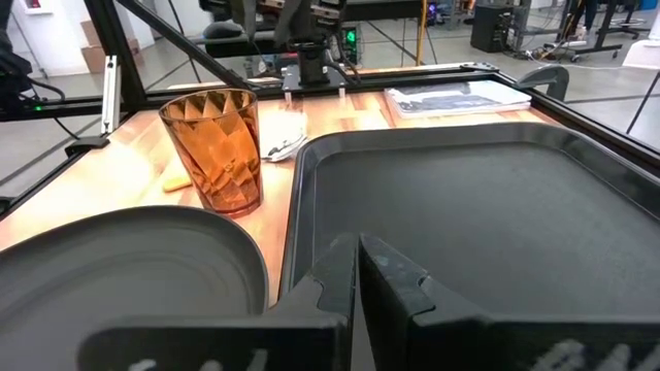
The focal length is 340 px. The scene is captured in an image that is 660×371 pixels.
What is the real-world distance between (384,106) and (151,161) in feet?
1.273

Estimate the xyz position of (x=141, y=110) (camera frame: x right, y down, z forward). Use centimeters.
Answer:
(-36.7, -15.4, 65.7)

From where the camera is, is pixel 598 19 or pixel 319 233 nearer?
pixel 319 233

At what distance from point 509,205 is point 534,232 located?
0.042 metres

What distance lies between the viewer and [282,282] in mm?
242

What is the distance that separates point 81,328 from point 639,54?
4946 mm

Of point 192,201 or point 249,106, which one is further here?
point 192,201

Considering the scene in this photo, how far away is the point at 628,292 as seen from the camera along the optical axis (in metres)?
0.237

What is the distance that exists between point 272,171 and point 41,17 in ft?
18.659

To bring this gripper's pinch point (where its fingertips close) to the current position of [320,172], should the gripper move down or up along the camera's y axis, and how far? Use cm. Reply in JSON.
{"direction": "up", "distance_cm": 3.8}

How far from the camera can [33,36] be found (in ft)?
14.142

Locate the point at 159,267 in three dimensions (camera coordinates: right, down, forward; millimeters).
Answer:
(-139, 66, 275)

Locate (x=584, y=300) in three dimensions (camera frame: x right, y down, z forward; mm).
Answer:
(181, 79, 232)

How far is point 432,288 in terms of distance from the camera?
0.221 feet

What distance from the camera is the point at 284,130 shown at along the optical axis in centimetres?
53.1

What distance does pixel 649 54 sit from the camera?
134.36 inches

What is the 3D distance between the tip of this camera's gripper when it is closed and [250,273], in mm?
158

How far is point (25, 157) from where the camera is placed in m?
2.593

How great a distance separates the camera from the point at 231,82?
673 millimetres

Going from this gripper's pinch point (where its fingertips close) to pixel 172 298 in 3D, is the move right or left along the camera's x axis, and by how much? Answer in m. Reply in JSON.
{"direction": "left", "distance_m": 0.126}

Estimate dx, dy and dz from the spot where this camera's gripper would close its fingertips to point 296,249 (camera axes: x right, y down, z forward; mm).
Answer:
(-36, 33, 167)

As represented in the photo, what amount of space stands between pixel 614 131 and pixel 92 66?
5.697m

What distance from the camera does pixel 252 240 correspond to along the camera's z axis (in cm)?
23.8

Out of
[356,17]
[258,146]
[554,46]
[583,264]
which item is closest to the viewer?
[583,264]

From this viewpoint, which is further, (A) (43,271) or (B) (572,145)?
(B) (572,145)

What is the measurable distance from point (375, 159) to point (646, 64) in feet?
15.104

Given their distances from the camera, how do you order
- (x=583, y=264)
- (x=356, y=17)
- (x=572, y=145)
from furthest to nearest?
(x=356, y=17) → (x=572, y=145) → (x=583, y=264)
